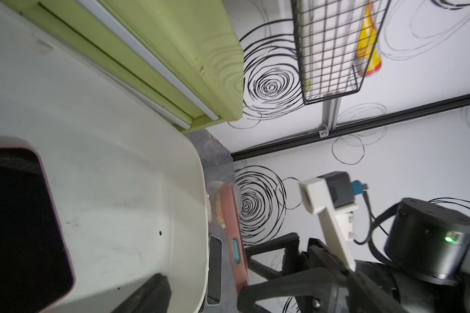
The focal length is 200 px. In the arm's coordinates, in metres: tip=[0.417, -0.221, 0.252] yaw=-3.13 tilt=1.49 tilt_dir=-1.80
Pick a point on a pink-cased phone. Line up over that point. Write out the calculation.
Pink-cased phone: at (231, 224)
Where the gripper would land: left of the image
Error right in the image ≈ 0.034 m
Error up in the image ≈ 0.059 m
Image right, in the arm's axes = (cos(yaw), sin(yaw)) = (cos(-3.13), sin(-3.13)) = (-1.000, -0.012)
Image up, in the arm's axes = (-sin(yaw), cos(yaw)) = (0.012, -1.000)
Move = error right × image right + error up × image up = 0.034 × (-1.000, -0.012) + 0.059 × (0.012, -1.000) = (-0.033, -0.059) m
Target = tip + move = (0.417, -0.221) + (-0.033, -0.059) = (0.384, -0.280) m
Distance to move = √((-0.033)² + (-0.059)²) = 0.068 m
Lined up before moving (within 0.02 m)? 0.068 ≥ 0.02, so no
